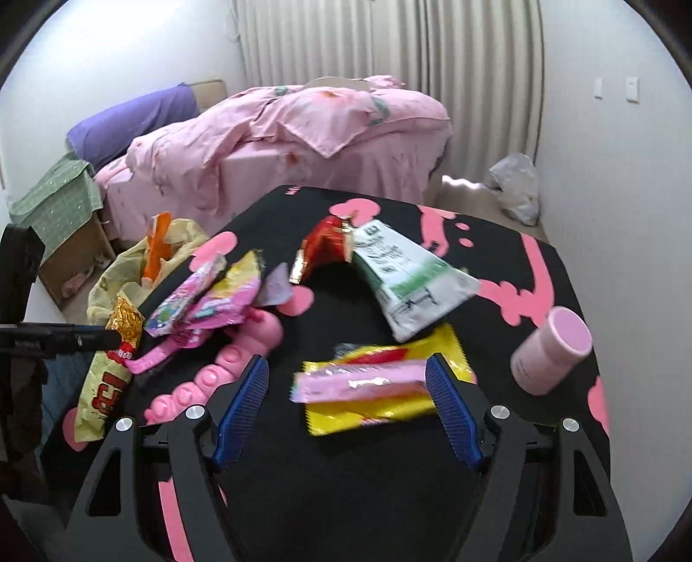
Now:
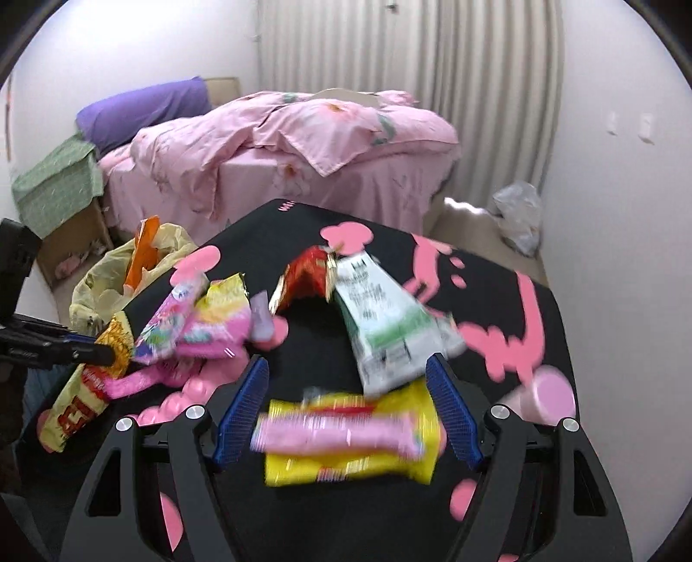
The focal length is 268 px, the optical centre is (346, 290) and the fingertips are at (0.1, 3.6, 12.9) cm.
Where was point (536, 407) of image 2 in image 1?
[557, 339]
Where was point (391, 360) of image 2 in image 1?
[416, 305]
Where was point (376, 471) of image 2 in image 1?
[415, 415]
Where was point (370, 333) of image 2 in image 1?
[394, 283]
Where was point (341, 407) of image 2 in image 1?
[374, 356]
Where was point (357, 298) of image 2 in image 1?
[376, 257]
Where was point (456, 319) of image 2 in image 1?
[469, 273]
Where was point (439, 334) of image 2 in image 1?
[458, 282]
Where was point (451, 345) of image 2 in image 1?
[471, 290]
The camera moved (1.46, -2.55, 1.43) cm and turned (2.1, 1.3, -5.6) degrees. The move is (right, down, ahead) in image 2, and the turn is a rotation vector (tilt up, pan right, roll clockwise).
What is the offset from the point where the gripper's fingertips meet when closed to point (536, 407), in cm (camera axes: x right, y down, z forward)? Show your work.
In image 1: (557, 339)
Lens distortion: too large to triangulate
Depth by eye ≈ 13.8 cm
Right of the camera ≈ 13.2 cm
Down from the camera ≈ 8.1 cm
From the fingertips = (right, down, depth) - fingertips = (13.2, 8.1, 13.8) - (0.1, 3.6, 12.9) = (13.1, 4.5, 0.9) cm
Between the fingers? no
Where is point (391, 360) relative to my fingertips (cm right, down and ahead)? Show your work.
In image 1: (416, 305)
Lens distortion: small
Without the rotation = (416, 305) rotated by (-2.1, -1.3, 5.6) degrees = (407, 321)
Shift in y = 321 - 360 = -39 px
Pixels from centre = 321 - 290 = 31 px
Depth = (focal length × move down - pixels from centre × move ahead) / shift = (268 × (-2.55) - 31 × 1.43) / (-39) = (-683.4 - 44.33) / (-39) = -727.73 / (-39) = 18.7 cm
Right of the camera ≈ 3.2 cm
Down from the camera ≈ 5.0 cm
From the fingertips = (right, down, depth) - fingertips = (3.2, 5.0, 18.7) - (0.1, 3.6, 12.9) = (3.1, 1.4, 5.8) cm
Between the fingers? no
